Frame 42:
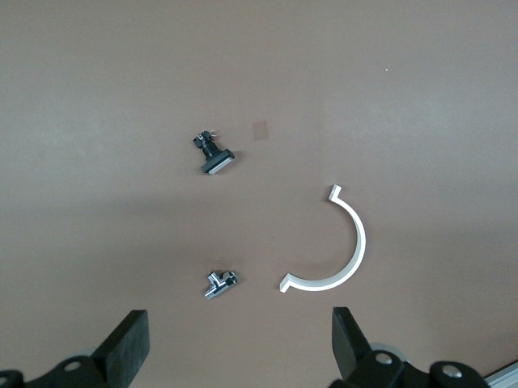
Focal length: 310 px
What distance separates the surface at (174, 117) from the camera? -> Around 50.0 centimeters.
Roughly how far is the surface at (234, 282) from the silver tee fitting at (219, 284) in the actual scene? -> Around 2.5 centimeters.
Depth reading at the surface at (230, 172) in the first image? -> Around 50.8 centimeters.
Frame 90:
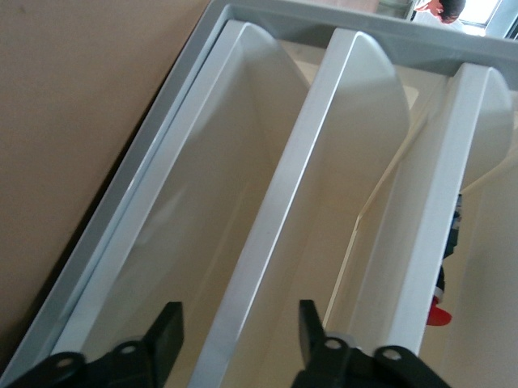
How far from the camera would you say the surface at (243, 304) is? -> Around 13.4 centimeters.
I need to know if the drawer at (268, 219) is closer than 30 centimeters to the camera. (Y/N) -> Y.
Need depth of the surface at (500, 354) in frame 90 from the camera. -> Around 17.1 centimeters.
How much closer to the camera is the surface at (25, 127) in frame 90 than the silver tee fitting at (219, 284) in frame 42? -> 40.4 centimeters.
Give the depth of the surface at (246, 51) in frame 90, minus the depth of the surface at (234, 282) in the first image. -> -32.3 centimeters.
